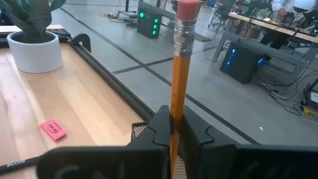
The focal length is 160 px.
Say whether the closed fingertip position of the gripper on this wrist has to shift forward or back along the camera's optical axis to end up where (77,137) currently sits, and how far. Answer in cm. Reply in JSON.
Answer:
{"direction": "forward", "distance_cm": 15.9}

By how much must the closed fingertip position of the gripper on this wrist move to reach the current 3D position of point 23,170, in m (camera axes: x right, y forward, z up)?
(-0.191, 0.105, -0.090)

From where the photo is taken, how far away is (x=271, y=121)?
178.3 cm

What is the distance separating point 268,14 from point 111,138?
2953 millimetres

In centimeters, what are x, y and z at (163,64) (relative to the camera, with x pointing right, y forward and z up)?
(7.2, 248.2, 36.7)

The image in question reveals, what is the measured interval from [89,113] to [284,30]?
2666mm

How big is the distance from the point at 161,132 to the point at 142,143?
1.2 cm

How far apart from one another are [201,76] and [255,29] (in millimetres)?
1232

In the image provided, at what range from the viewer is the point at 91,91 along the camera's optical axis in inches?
14.63

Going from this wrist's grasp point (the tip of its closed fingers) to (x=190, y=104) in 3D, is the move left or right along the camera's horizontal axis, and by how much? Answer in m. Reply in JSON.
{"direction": "right", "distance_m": 0.343}

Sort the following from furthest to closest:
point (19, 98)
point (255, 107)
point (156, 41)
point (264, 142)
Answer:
point (156, 41)
point (255, 107)
point (264, 142)
point (19, 98)

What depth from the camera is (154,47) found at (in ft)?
9.84

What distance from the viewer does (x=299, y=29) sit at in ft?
7.01

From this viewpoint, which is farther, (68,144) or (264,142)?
(264,142)

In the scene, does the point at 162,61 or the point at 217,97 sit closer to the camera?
the point at 217,97

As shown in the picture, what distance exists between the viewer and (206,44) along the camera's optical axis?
3.72m

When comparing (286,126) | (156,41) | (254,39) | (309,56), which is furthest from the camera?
(156,41)

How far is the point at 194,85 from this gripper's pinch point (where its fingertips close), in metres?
2.08

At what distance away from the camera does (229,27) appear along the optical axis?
2691mm

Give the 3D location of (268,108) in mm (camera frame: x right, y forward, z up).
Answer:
(1366, 1998, -241)

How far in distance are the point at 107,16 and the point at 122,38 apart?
1.51 meters

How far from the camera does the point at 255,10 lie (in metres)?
2.51

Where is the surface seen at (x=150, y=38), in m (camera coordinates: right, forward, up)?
(-0.172, 3.383, 1.053)

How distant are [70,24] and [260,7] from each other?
3429 mm

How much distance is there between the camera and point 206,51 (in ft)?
10.89

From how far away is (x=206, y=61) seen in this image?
2.90 meters

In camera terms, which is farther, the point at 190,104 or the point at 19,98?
the point at 190,104
